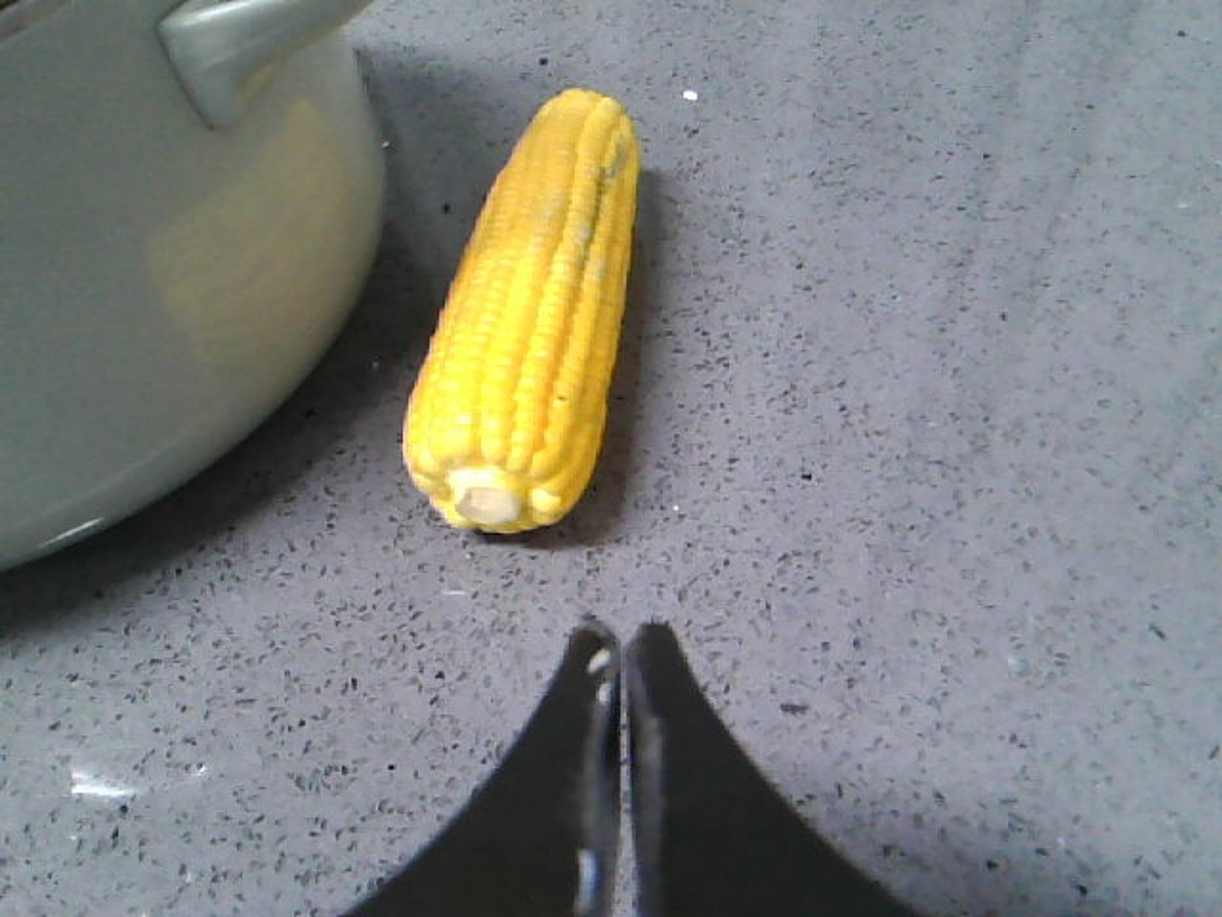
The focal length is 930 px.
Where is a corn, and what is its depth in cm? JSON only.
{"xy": [506, 409], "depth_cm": 21.7}
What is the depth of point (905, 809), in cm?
20.1
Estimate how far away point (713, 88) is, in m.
0.369
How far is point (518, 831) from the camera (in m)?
0.073
